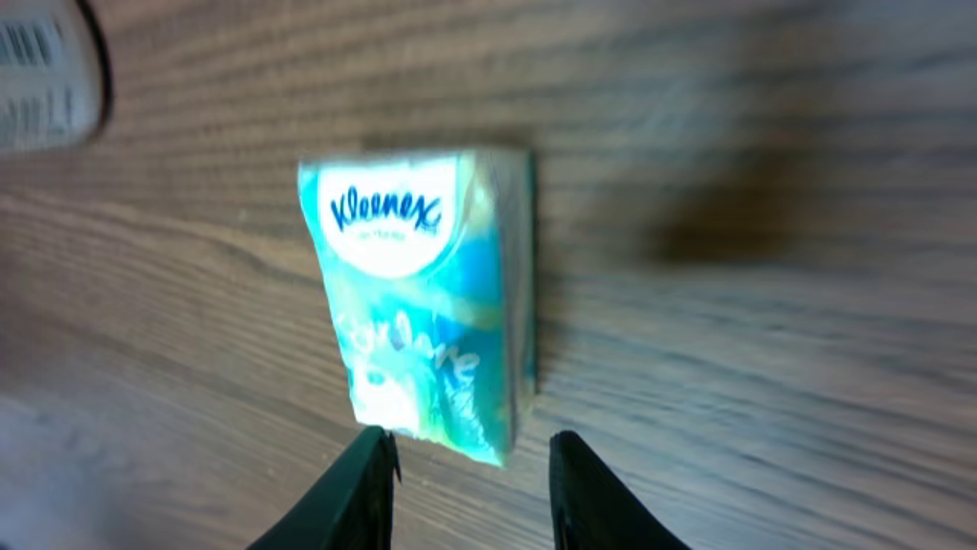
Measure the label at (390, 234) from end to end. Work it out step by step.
Real span ≈ 2.4 cm
Opposite edges: (385, 164), (394, 277)
Span in pixels = √((394 − 385)² + (277 − 164)²) = 113 px
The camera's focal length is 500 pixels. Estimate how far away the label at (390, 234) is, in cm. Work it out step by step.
Distance from the camera = focal length × real span ÷ span in pixels = 500 × 2.4 ÷ 113 = 10.6 cm
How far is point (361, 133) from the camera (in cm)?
13.8
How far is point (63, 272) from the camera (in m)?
0.24
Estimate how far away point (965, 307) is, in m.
0.09
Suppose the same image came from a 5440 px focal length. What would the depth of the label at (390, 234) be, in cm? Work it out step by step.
Distance from the camera = focal length × real span ÷ span in pixels = 5440 × 2.4 ÷ 113 = 115.5 cm
